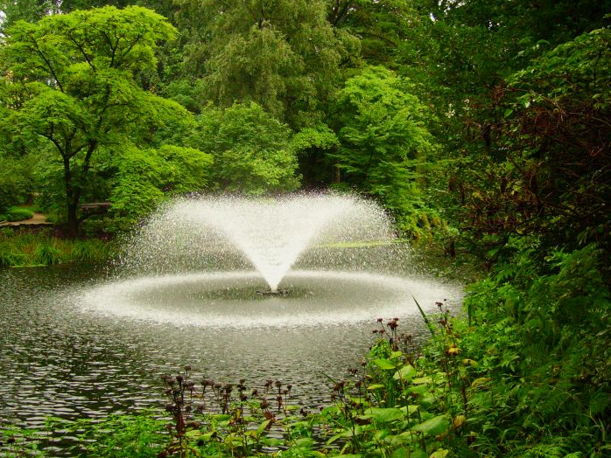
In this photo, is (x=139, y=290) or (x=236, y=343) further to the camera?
(x=139, y=290)

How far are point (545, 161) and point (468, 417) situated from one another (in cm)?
170

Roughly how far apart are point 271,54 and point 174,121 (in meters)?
5.31

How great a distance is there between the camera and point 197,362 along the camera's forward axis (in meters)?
8.73

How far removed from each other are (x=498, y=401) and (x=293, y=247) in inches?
632

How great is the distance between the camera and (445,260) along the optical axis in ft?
66.8

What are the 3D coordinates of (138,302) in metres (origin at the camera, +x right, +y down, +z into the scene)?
(-3.71, 1.65, 13.48)

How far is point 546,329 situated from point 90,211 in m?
25.1

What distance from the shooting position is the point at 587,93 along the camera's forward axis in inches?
143

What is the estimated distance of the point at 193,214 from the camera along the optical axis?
88.6 feet

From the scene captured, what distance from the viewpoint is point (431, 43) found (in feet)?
23.8

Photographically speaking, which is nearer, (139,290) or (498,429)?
(498,429)

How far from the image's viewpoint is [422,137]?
30.0 meters

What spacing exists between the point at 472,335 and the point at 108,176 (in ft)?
83.5

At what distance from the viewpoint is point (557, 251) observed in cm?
495

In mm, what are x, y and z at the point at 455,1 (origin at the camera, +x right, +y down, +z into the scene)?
(2227, -3381, 9006)

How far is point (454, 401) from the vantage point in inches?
172

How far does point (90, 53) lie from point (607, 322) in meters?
23.8

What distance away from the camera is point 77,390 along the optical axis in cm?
761

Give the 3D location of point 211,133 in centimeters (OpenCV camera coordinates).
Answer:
(-425, -433, 2745)

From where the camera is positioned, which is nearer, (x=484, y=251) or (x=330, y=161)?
(x=484, y=251)

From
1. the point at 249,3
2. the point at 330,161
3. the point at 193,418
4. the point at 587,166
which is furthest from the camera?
the point at 330,161

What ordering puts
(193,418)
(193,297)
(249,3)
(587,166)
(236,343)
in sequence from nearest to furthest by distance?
(587,166)
(193,418)
(236,343)
(193,297)
(249,3)
